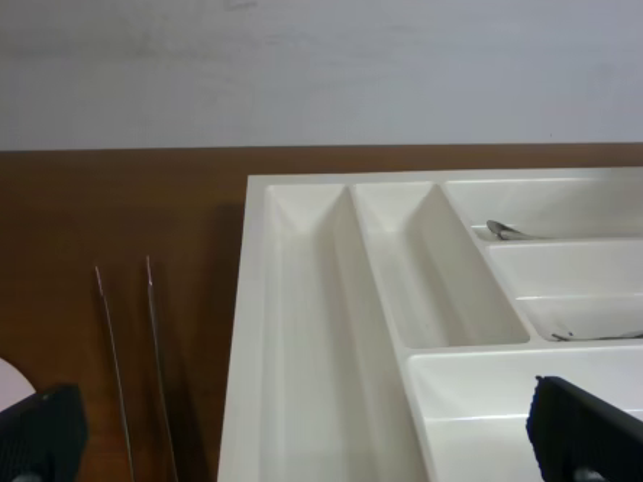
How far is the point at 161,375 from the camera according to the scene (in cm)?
30.2

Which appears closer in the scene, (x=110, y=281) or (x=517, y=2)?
(x=110, y=281)

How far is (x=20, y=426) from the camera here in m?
0.074

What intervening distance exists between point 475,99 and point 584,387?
1.376 ft

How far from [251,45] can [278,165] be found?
14.3 cm

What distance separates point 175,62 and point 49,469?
548 millimetres

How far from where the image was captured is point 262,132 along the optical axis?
60.5cm

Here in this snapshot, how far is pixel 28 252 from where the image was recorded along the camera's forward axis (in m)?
0.408

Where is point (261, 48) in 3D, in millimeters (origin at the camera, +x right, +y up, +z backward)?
(-71, 227, -550)

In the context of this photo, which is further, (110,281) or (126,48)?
(126,48)

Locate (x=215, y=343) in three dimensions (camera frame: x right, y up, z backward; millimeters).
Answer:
(-74, -72, -326)

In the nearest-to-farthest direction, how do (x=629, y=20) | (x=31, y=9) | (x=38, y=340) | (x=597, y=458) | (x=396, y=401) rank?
(x=597, y=458) → (x=396, y=401) → (x=38, y=340) → (x=31, y=9) → (x=629, y=20)

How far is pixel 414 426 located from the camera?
237 mm

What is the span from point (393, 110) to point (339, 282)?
304mm

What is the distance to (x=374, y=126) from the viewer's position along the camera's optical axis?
60.9 centimetres

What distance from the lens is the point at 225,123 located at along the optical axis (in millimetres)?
596

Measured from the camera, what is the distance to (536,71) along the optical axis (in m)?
0.581

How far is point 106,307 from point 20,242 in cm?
13.9

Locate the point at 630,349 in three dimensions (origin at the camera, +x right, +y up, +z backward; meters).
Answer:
(0.172, -0.060, -0.263)

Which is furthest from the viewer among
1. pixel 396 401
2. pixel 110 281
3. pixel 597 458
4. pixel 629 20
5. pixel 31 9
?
pixel 629 20

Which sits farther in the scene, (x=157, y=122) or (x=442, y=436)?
(x=157, y=122)

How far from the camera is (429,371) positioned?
0.261 m

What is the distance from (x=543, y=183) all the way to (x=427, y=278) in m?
0.147
